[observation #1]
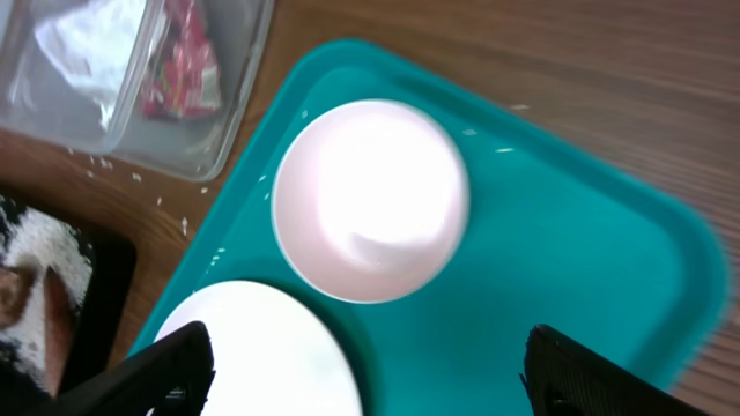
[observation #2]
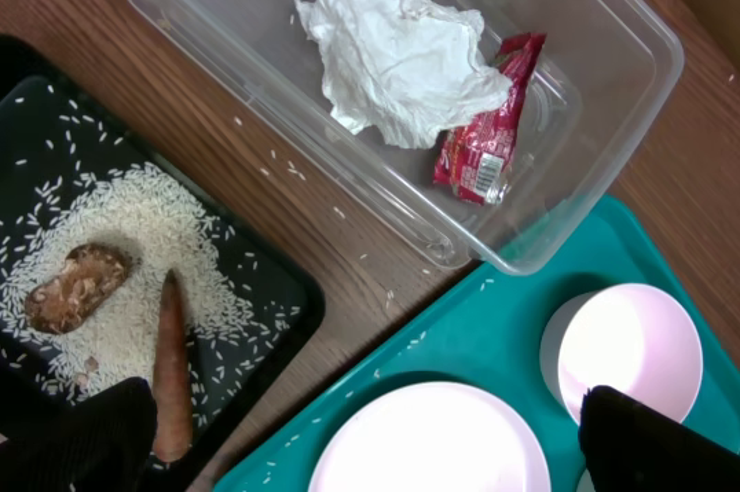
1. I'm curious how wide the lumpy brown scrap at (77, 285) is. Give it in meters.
0.033 m
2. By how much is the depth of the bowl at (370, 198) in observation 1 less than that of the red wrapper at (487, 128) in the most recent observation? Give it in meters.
0.069 m
